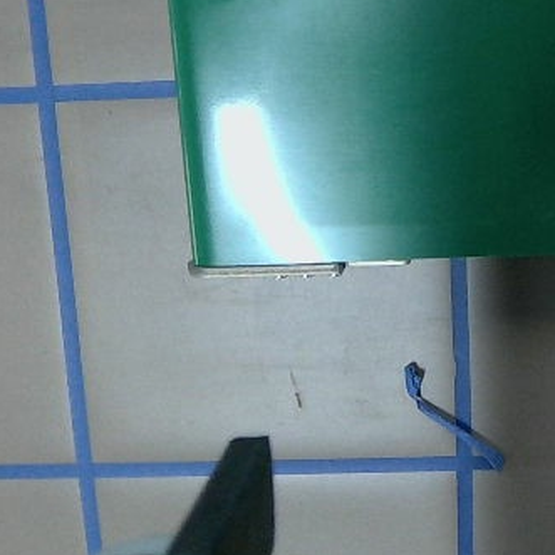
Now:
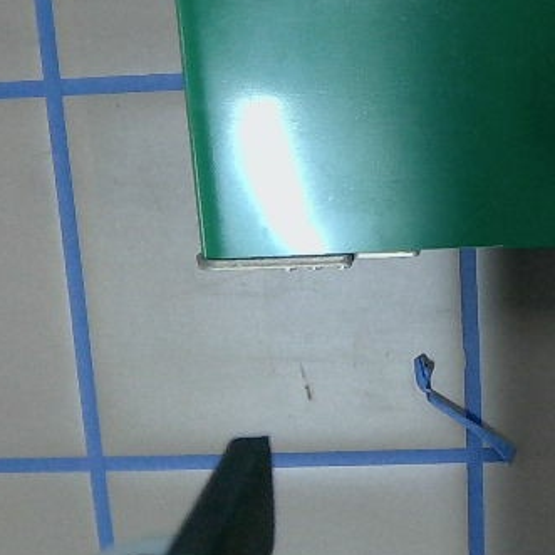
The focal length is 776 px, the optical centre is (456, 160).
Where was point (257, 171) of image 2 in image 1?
[249, 179]
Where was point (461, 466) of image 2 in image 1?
[451, 475]
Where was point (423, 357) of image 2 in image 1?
[413, 365]
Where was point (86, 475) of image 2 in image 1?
[75, 482]
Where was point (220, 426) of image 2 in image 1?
[209, 434]
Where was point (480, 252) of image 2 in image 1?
[471, 261]
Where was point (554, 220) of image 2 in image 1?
[544, 229]
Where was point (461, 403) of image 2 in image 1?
[452, 411]
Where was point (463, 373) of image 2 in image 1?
[454, 380]
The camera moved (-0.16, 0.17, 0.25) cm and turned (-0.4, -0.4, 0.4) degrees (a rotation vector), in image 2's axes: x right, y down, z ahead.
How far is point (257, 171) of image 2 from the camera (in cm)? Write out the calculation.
Same point in image 1: (249, 179)
Lens distortion: small
With the camera's turn undone = (249, 179) rotated by (0.4, 0.4, -0.4) degrees = (255, 175)
Parallax in y = 175 - 171 = 4 px, too small to triangulate
Depth ≈ 38.7 cm
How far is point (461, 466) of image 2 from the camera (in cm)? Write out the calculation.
Same point in image 1: (451, 475)
Lens distortion: small
With the camera's turn undone = (451, 475) rotated by (0.4, 0.4, -0.4) degrees = (459, 469)
Parallax in y = 469 - 466 = 3 px, too small to triangulate
Depth ≈ 48.7 cm
